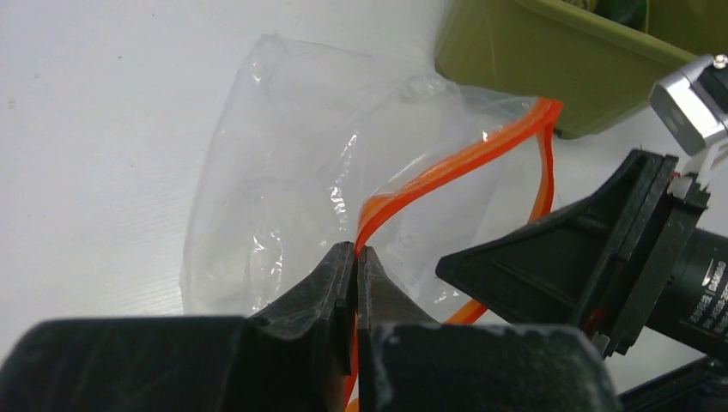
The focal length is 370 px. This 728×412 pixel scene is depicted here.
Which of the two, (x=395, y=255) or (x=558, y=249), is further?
(x=395, y=255)

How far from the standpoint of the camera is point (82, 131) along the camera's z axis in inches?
14.02

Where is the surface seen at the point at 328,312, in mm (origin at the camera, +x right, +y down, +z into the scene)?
(-9, 23, 83)

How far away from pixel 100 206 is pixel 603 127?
0.53 meters

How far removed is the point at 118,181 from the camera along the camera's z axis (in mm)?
349

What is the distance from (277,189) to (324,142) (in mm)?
71

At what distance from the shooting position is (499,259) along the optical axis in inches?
7.88

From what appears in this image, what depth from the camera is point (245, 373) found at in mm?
37

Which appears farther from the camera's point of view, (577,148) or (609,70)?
(577,148)

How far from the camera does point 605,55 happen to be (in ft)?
1.05

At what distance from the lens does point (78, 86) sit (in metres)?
0.37

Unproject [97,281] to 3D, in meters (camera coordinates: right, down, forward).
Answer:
(-0.236, 0.061, 0.320)

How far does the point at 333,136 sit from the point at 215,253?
170 millimetres

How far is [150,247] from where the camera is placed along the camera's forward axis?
33.6 cm

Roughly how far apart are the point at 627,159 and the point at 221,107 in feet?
1.19

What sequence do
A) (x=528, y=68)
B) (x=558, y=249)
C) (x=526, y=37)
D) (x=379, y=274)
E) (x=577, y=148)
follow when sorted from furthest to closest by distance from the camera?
(x=577, y=148), (x=528, y=68), (x=526, y=37), (x=558, y=249), (x=379, y=274)

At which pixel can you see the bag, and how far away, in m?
[283, 172], 0.384 m

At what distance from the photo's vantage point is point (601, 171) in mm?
462
